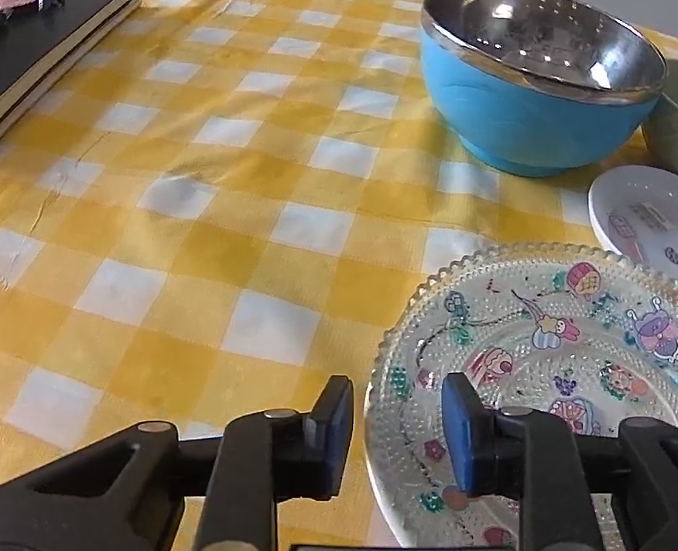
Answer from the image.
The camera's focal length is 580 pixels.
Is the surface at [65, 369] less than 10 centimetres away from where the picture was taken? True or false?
false

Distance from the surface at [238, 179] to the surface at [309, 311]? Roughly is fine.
8 centimetres

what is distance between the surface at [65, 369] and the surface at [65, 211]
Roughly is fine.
9 centimetres

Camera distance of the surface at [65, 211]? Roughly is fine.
24 centimetres

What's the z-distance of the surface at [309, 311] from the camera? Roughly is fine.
21 centimetres

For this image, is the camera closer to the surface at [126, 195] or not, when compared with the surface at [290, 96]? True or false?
true

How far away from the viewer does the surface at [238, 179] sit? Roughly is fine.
26 centimetres

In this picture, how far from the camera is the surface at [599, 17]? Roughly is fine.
28 centimetres

